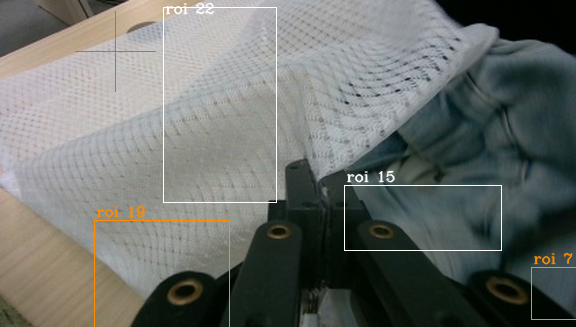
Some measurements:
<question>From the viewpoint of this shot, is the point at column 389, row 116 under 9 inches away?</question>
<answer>Yes.</answer>
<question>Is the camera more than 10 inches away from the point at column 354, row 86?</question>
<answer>No.</answer>
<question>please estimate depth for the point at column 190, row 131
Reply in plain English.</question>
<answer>5.8 inches, roughly.</answer>
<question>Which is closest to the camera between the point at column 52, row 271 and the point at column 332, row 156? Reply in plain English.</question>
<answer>It looks like the point at column 332, row 156 is nearer.</answer>
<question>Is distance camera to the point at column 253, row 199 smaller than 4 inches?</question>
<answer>No.</answer>
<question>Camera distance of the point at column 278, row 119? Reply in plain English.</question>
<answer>Around 5.6 inches.</answer>
